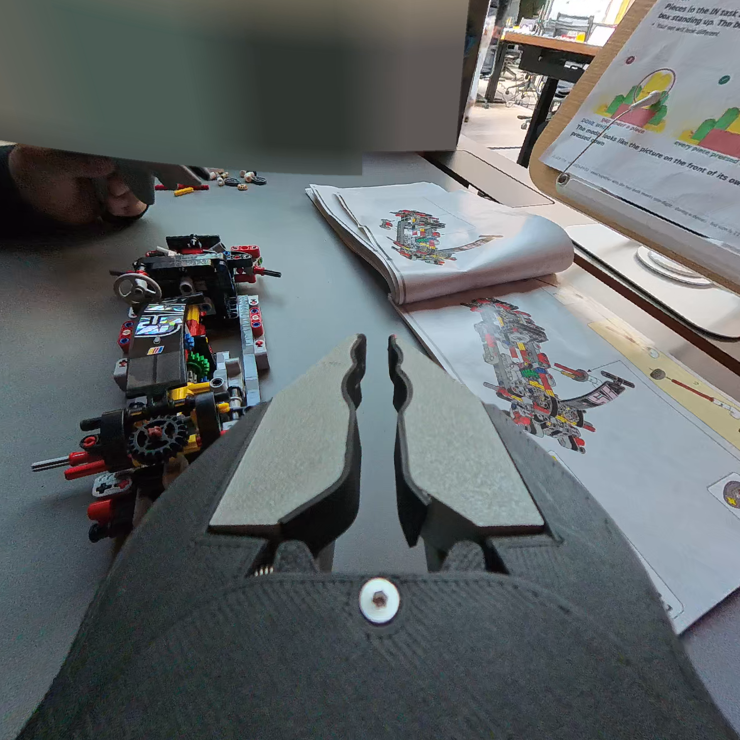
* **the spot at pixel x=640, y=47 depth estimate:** 0.309m
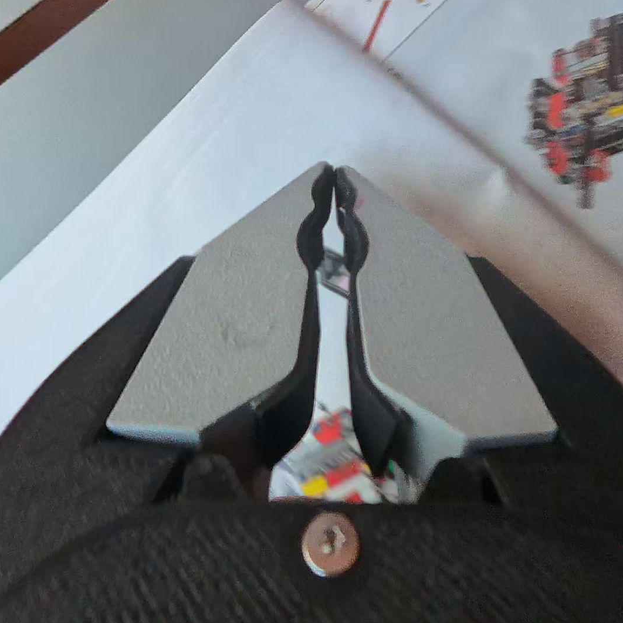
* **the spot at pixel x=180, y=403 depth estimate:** 0.073m
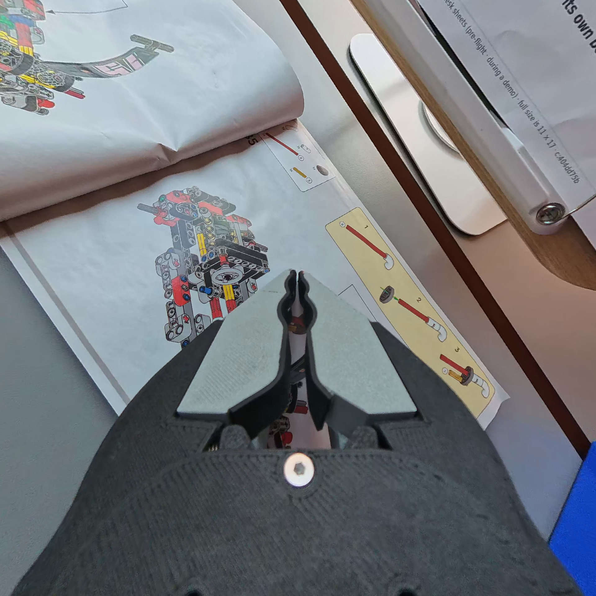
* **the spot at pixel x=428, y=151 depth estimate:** 0.234m
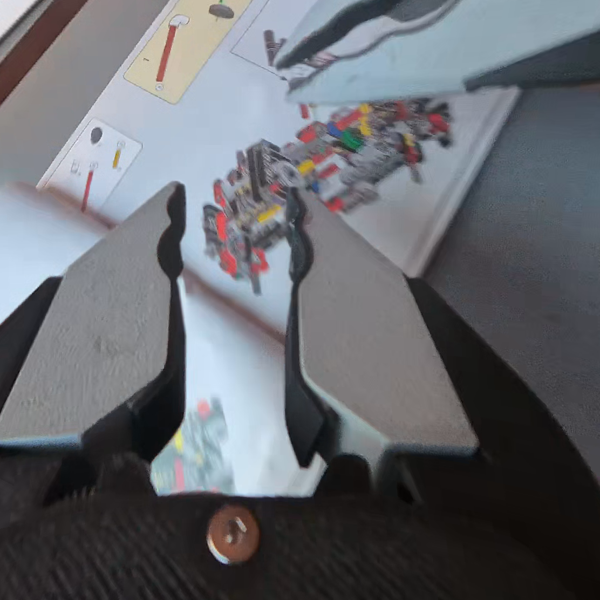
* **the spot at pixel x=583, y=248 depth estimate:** 0.225m
